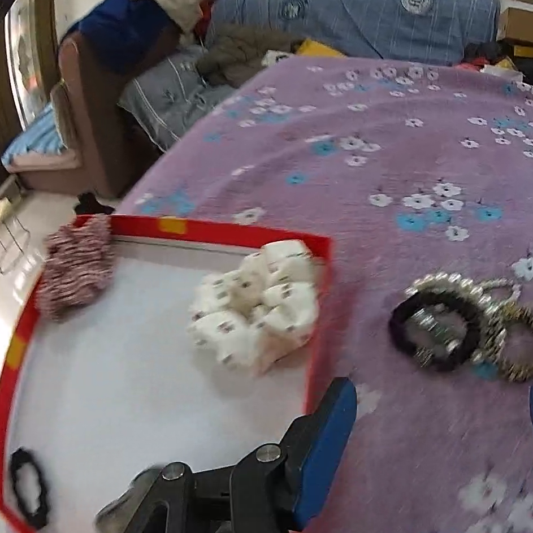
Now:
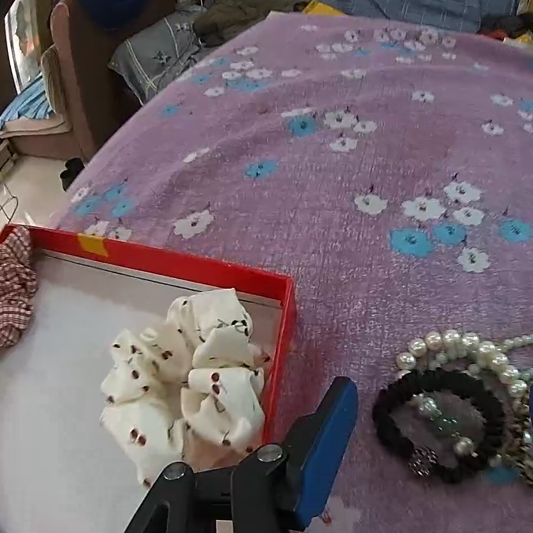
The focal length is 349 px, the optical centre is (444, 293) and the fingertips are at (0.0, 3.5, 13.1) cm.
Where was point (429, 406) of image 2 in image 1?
[427, 320]
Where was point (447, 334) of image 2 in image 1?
[438, 276]
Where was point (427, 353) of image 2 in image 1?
[424, 288]
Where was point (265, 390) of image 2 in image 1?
[317, 302]
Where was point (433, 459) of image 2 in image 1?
[432, 356]
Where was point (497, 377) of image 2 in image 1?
[476, 304]
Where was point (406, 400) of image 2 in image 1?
[411, 315]
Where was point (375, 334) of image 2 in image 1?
[388, 278]
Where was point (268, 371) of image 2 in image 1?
[317, 294]
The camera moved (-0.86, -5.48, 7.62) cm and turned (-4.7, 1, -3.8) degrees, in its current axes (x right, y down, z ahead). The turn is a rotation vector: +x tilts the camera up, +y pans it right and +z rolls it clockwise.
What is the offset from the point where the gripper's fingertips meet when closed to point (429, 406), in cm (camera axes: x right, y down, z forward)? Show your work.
In image 1: (427, 320)
Lens distortion: small
Corrected for the turn = (427, 320) rotated by (4.7, -1, 3.8) degrees = (420, 290)
Shift in y = 290 - 406 = -116 px
Pixels from centre = 290 - 293 = -3 px
Depth = (focal length * move down - pixels from centre * move ahead) / shift = (349 * (-5.48) - (-3) * 7.62) / (-116) = (-1912.52 - (-22.86)) / (-116) = -1889.66 / (-116) = 16.3 cm
Right of the camera ~ -0.8 cm
Down from the camera ~ 5.4 cm
Offset = (right, down, depth) - fingertips = (-0.8, 5.4, 16.3) - (0.0, 3.5, 13.1) = (-0.8, 1.9, 3.2) cm
Would closing now pinch that exact spot? no
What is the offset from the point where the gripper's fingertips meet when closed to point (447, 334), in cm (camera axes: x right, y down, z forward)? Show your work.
In image 1: (438, 276)
Lens distortion: small
Corrected for the turn = (438, 276) rotated by (4.7, -1, 3.8) degrees = (434, 247)
Shift in y = 247 - 334 = -87 px
Pixels from centre = 247 - 293 = -46 px
Depth = (focal length * move down - pixels from centre * move ahead) / shift = (349 * (-5.48) - (-46) * 7.62) / (-87) = (-1912.52 - (-350.52)) / (-87) = -1562 / (-87) = 18.0 cm
Right of the camera = (x - centre x) * depth / focal length = (447 - 444) * 18.0 / 349 = 0.2 cm
Down from the camera = (y - centre y) * depth / focal length = (334 - 293) * 18.0 / 349 = 2.1 cm
Offset = (right, down, depth) - fingertips = (0.2, 2.1, 18.0) - (0.0, 3.5, 13.1) = (0.2, -1.4, 4.9) cm
Would closing now pinch that exact spot? no
